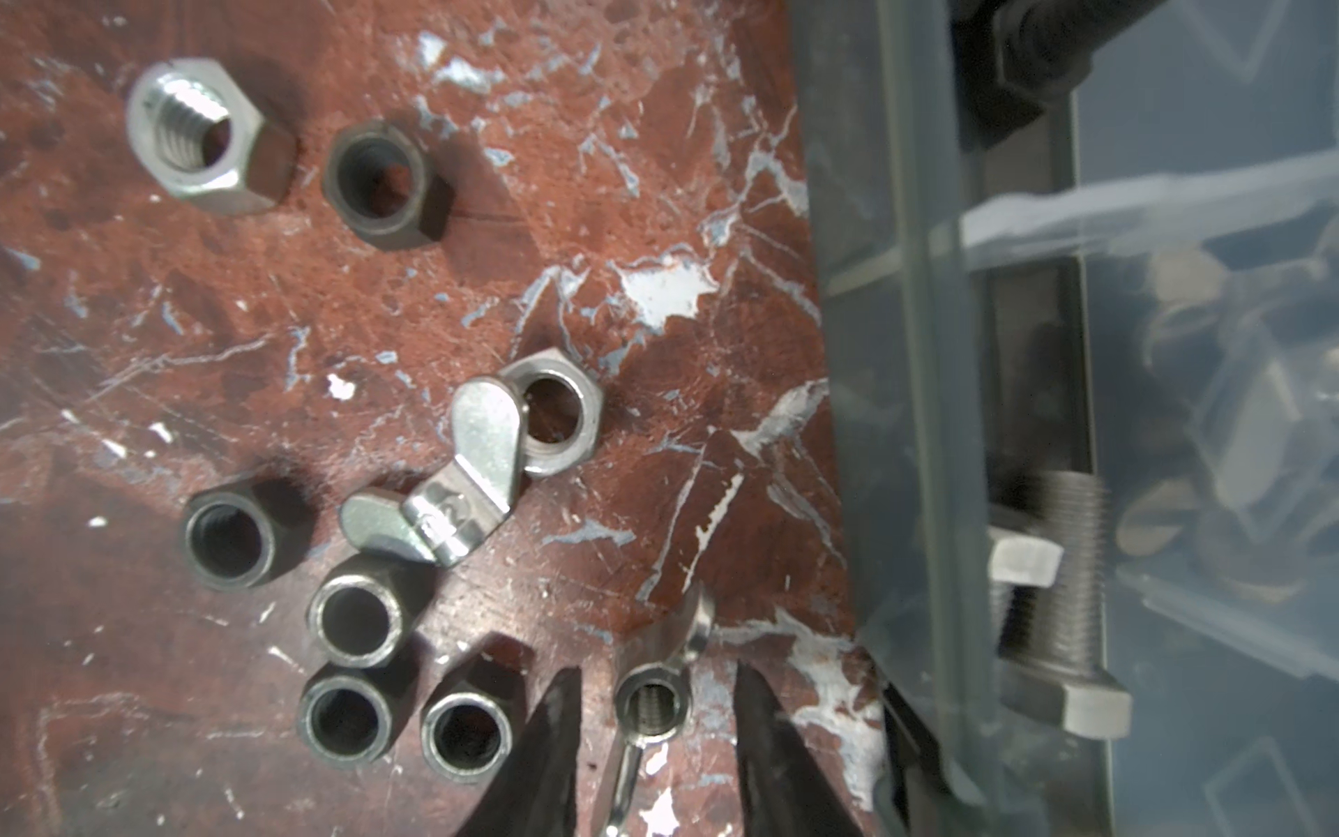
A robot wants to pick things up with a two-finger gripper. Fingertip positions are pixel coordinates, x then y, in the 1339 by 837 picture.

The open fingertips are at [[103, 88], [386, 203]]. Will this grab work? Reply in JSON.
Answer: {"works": false, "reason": "blocked"}

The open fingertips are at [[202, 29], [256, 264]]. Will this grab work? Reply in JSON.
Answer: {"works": true}

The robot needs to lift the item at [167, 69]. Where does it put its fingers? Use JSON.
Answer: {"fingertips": [[186, 261], [275, 38]]}

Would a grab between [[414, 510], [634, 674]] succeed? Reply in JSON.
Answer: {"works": false, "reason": "blocked"}

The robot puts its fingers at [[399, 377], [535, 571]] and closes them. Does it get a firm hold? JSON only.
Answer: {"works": true}

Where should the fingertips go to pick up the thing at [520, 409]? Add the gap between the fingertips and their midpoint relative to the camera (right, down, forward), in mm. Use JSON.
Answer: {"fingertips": [[439, 349], [575, 528]], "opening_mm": 48, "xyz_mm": [-32, 4, 107]}

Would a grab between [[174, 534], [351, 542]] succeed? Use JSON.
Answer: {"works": false, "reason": "blocked"}

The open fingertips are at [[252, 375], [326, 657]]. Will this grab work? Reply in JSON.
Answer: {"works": false, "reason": "blocked"}

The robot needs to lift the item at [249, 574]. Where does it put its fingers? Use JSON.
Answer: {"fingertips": [[197, 605], [326, 441]]}

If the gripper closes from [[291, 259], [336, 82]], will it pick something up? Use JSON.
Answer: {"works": false, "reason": "slips"}

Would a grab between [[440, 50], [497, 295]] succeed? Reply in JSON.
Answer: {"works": false, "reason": "slips"}

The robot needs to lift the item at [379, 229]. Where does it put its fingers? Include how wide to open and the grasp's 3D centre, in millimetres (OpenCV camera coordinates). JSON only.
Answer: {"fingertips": [[345, 288], [451, 105]], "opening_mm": 44, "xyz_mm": [-56, -46, 104]}

